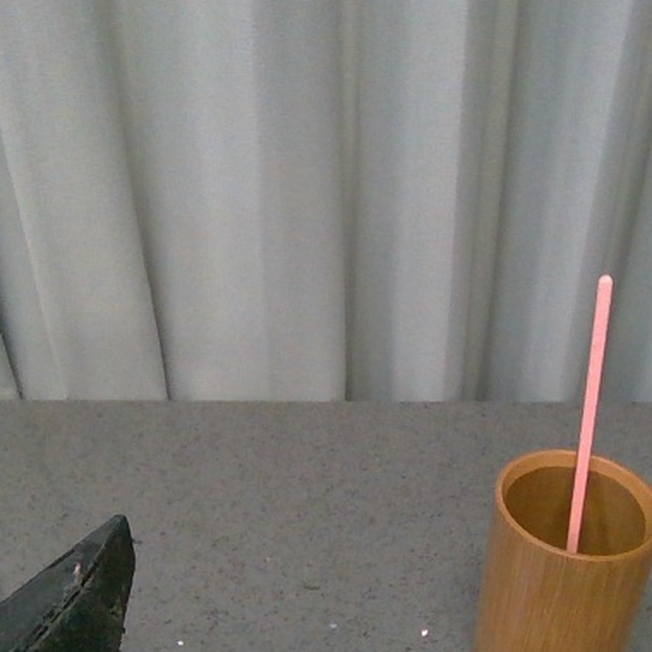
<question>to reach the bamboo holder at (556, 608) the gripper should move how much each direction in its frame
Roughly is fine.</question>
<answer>4 inches to the right, 7 inches down, 6 inches forward.</answer>
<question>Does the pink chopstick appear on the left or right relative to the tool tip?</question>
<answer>Right.</answer>
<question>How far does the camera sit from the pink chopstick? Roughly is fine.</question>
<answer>14 inches.</answer>
